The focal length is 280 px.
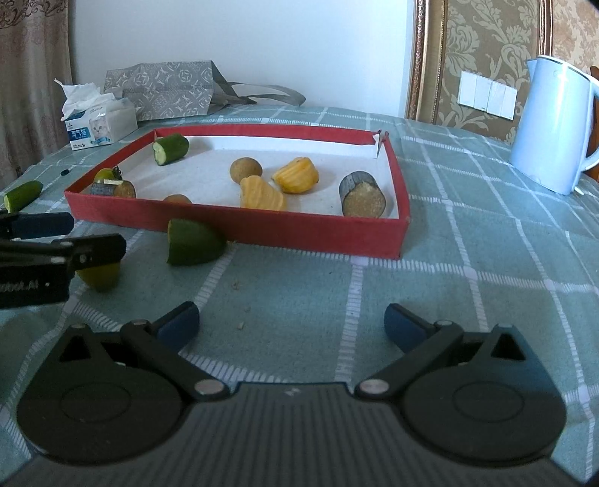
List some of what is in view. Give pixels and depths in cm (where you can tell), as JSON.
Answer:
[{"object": "pale blue kettle", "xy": [553, 125]}, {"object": "green-yellow tomato", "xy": [100, 276], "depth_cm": 15.6}, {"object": "red tray", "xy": [323, 233], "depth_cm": 18.8}]

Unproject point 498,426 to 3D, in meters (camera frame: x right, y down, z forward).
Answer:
(0.040, 0.037, 0.037)

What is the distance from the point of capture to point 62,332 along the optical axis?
12.9cm

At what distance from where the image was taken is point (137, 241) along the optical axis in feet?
0.670

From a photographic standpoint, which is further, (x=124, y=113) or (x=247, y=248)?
(x=124, y=113)

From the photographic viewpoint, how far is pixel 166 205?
7.50 inches

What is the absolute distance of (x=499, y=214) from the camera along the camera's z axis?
25.6 centimetres

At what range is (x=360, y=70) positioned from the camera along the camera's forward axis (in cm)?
64.6

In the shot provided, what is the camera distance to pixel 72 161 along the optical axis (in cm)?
36.5

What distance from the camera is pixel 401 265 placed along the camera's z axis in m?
0.192

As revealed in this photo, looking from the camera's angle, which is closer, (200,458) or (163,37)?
(200,458)

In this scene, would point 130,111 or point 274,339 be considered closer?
point 274,339

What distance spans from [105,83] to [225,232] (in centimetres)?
59.0

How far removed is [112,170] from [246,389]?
0.280m

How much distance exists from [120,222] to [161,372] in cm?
20.4

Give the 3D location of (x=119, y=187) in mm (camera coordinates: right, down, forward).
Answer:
(-159, -49, 208)

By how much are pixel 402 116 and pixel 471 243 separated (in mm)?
541

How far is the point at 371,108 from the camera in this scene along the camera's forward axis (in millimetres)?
706
